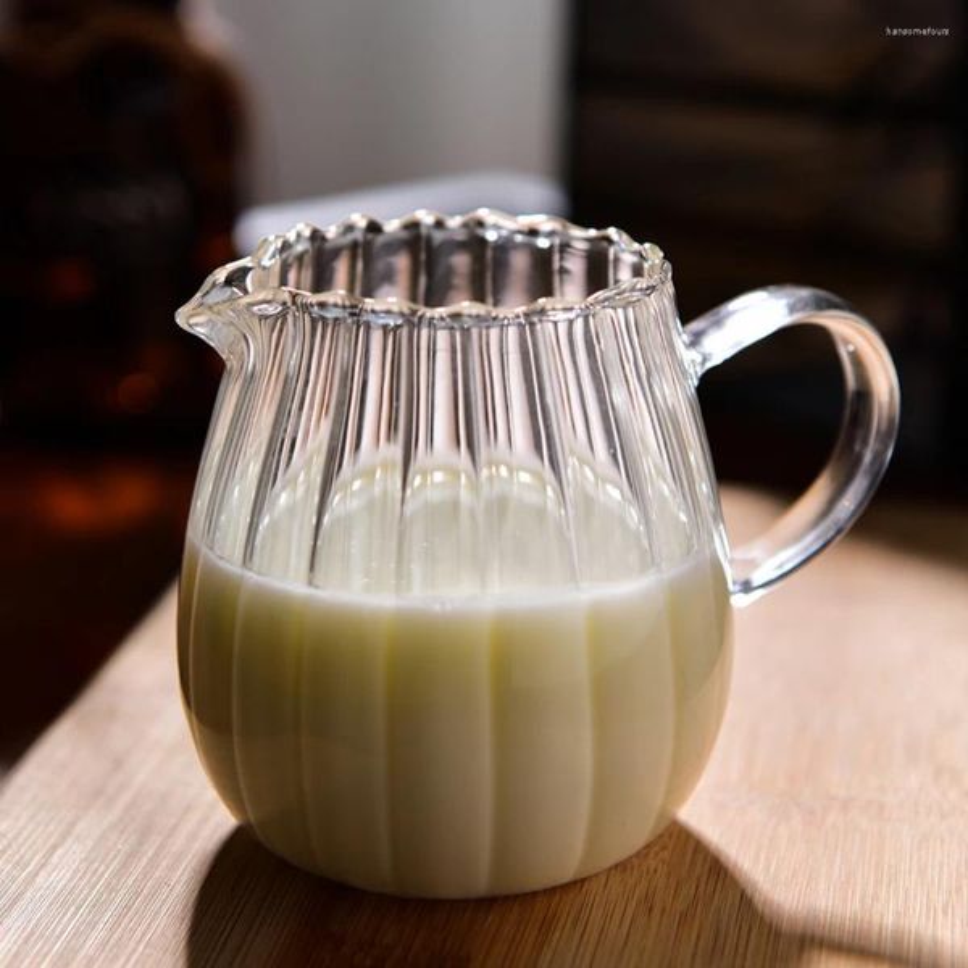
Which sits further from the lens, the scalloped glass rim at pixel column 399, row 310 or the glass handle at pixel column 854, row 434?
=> the glass handle
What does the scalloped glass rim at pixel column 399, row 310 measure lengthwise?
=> 7.0 centimetres
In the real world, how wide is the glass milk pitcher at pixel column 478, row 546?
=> 9.8 centimetres
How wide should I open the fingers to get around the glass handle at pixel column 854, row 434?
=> 3.2 centimetres
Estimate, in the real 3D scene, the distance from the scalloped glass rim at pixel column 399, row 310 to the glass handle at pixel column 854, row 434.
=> 8.9 centimetres
